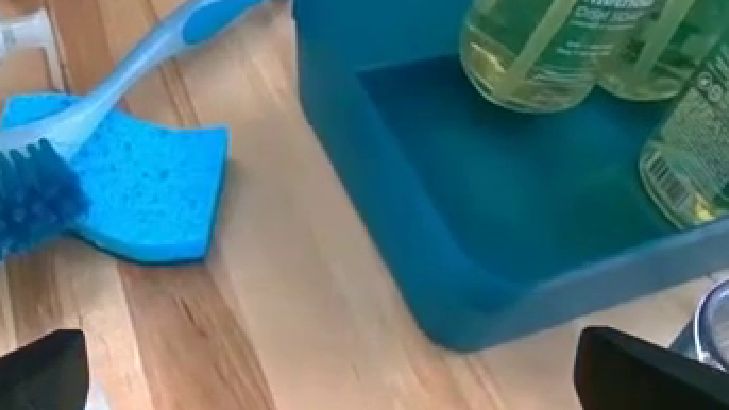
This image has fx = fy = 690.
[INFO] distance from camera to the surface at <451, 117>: 14.7 inches
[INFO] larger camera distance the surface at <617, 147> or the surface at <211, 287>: the surface at <617, 147>
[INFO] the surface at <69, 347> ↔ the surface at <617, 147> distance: 13.3 inches
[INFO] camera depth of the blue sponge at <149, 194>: 11.1 inches
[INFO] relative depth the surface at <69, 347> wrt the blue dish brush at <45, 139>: -6.6 inches
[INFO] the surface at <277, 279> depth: 11.4 inches
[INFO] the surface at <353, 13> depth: 13.9 inches
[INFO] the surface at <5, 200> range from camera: 9.4 inches
